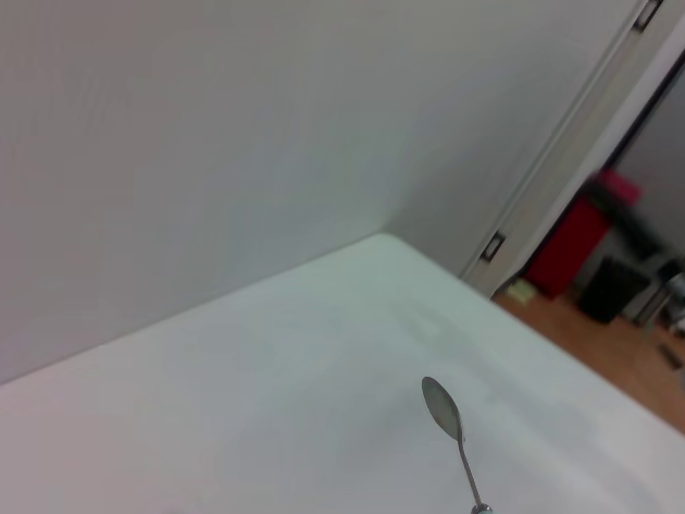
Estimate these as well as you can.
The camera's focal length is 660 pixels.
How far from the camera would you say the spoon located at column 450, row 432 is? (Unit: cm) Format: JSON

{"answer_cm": 59.9}

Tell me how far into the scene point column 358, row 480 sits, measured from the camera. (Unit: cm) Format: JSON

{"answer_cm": 50.1}

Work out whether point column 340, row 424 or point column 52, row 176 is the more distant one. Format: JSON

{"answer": "point column 340, row 424"}

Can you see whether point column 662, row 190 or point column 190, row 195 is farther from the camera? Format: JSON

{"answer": "point column 662, row 190"}

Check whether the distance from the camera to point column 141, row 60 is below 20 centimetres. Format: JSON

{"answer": false}

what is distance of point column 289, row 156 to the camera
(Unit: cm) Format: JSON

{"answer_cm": 55.3}

